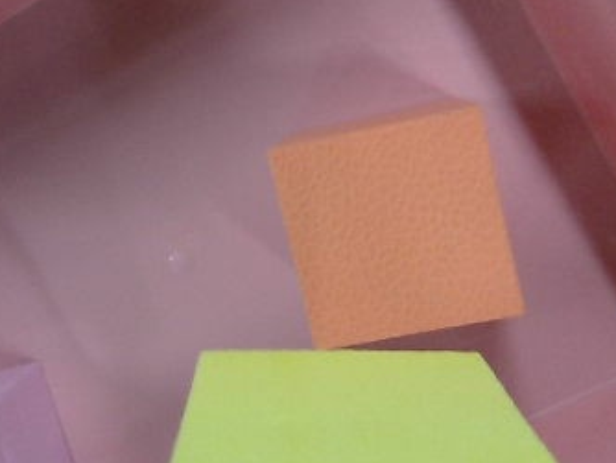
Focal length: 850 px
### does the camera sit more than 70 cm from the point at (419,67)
no

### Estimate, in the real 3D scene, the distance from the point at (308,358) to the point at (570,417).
about 18.3 cm

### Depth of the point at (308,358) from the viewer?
about 15.3 cm

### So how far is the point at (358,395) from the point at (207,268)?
about 18.2 cm

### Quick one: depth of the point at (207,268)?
about 31.4 cm

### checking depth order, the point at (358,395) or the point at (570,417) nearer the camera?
the point at (358,395)

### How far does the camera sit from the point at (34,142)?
about 31.0 cm

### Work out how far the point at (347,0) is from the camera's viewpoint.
about 28.8 cm

